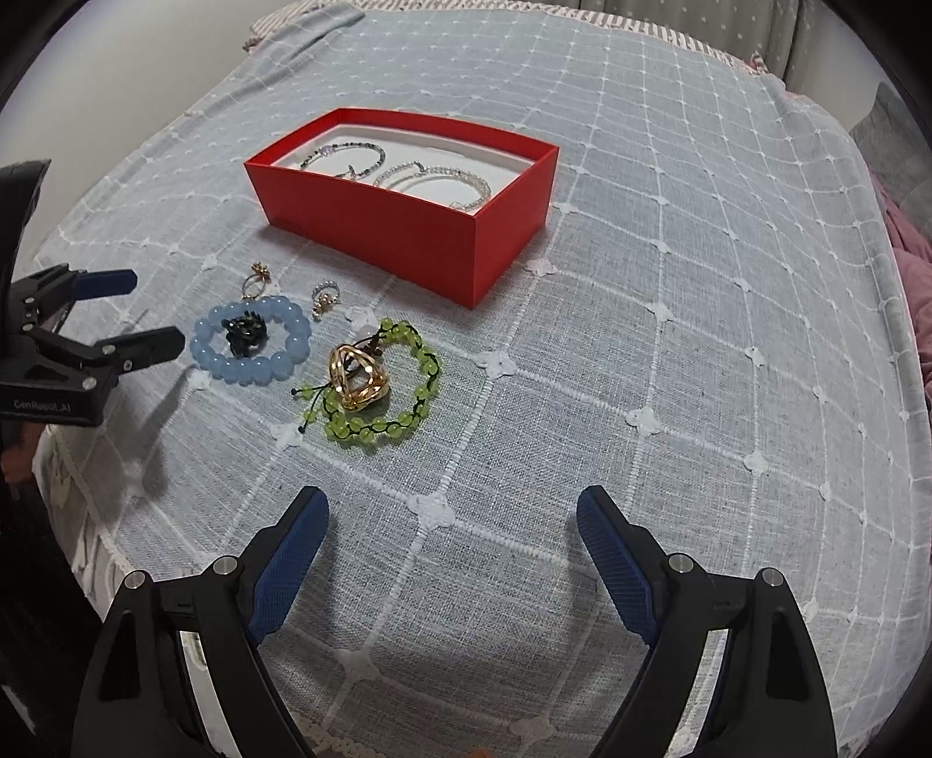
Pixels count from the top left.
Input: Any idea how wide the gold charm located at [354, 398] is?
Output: about 22 mm
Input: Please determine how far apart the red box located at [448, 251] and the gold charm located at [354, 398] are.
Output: about 75 mm
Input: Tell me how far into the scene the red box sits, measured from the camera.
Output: about 149 mm
